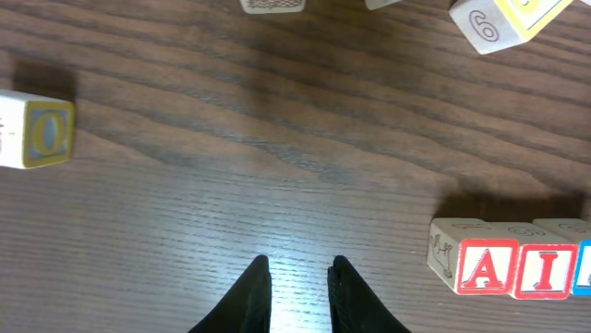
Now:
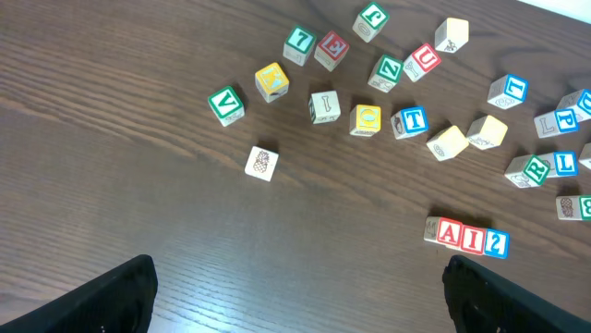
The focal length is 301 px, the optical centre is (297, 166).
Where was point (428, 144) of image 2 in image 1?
[455, 14]
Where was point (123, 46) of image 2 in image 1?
out of view
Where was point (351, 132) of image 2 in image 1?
[244, 6]
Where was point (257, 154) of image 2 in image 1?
out of view
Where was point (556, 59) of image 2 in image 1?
out of view
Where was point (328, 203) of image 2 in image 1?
[215, 191]
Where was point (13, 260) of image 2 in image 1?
out of view
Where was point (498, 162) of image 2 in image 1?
out of view
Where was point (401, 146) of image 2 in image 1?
[380, 27]
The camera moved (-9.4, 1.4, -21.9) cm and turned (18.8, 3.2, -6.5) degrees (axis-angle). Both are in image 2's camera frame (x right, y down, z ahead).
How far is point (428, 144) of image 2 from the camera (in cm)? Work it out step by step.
Same point in image 1: (455, 14)
Lens distortion: small
Corrected for the turn = (455, 14) rotated by (-18.8, -3.2, 6.5) degrees = (430, 141)
Shift in y = 141 - 144 = -3 px, too small to triangulate
Estimated depth ≈ 38.6 cm
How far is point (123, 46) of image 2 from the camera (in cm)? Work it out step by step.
Same point in image 1: out of view, so can't triangulate
Estimated depth ≈ 36.5 cm
